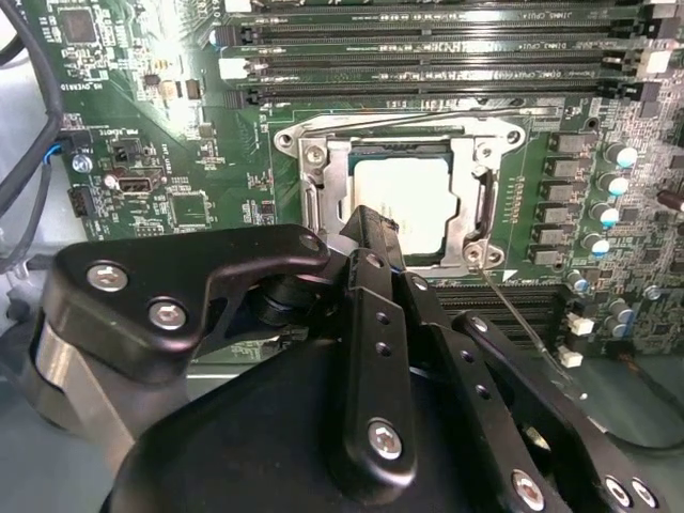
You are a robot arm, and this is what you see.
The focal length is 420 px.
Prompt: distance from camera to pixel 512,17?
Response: 15.5 centimeters

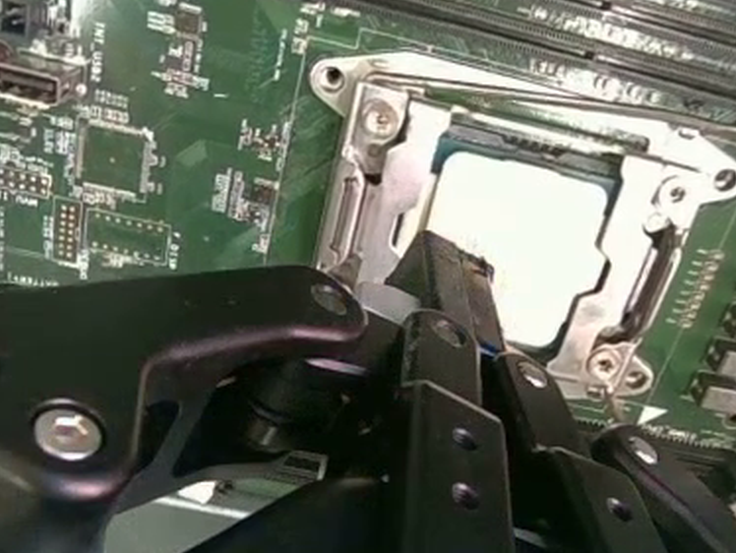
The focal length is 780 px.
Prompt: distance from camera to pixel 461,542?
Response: 7.4 centimeters

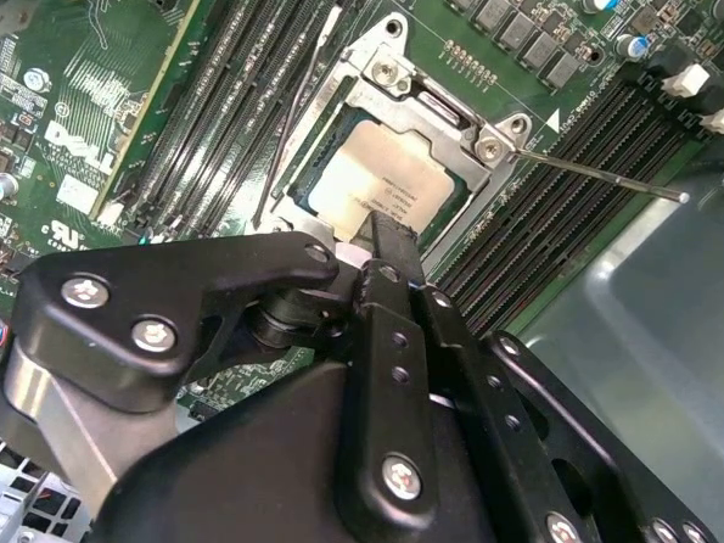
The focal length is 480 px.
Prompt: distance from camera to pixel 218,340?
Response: 9.5 centimeters

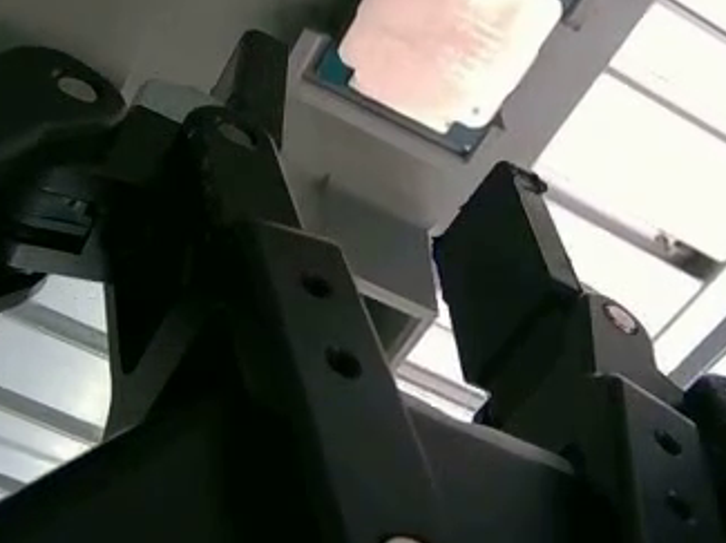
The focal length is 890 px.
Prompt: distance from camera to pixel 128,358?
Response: 10.4 centimeters

